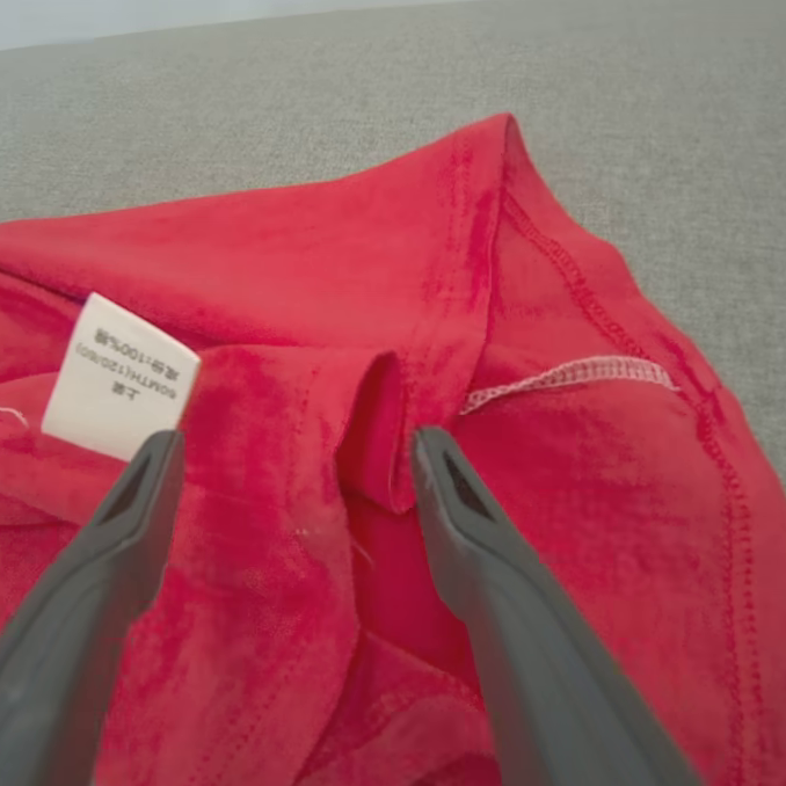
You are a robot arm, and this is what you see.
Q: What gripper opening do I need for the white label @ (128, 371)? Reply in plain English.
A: The white label @ (128, 371): about 2.6 cm.
